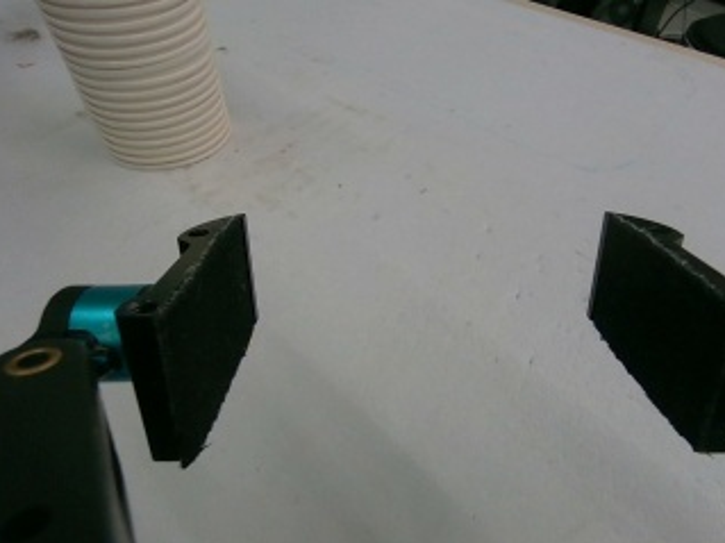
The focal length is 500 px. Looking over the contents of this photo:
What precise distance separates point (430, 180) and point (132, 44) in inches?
6.16

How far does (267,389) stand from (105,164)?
0.18 m

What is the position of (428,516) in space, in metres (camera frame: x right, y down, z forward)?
(0.021, 0.077, 0.153)

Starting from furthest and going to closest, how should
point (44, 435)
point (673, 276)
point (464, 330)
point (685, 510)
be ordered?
point (464, 330), point (685, 510), point (673, 276), point (44, 435)

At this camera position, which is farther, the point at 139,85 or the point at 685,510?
the point at 139,85

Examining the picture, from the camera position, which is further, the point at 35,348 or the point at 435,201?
the point at 435,201

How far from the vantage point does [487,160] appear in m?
0.28

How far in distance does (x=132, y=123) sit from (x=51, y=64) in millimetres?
166

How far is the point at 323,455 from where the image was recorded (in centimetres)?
16.6

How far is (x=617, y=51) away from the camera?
378 mm

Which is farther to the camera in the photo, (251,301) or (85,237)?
(85,237)

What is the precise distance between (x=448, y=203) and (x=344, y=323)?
0.09 metres

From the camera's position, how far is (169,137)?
0.866ft

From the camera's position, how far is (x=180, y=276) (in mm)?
85

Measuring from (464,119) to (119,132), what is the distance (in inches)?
7.83

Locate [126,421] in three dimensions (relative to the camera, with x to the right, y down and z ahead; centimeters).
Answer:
(-8.2, 5.3, 17.6)

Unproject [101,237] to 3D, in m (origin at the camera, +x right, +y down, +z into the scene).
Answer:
(-0.124, -0.016, 0.240)

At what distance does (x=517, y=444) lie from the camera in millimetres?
168

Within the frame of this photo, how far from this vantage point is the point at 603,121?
308 millimetres

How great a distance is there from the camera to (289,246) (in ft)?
0.77

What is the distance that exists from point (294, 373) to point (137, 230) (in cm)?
11.5

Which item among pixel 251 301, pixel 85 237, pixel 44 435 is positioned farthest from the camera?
pixel 85 237

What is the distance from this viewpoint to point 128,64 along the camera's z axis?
235mm
